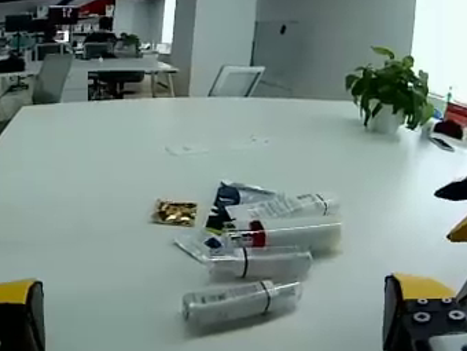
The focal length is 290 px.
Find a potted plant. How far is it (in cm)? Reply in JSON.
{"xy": [390, 94], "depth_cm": 93.7}
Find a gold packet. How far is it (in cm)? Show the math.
Location: (173, 212)
Opposite edges: (155, 211), (196, 215)
Apparent size = √((196 - 155)² + (215 - 211)²) = 41 px
True size ≈ 6.4 cm
Distance from the camera = focal length · true size / apparent size = 290 · 6.4 / 41 = 45.3 cm
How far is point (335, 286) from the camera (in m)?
0.304
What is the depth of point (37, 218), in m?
0.372
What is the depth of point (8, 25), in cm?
426.2
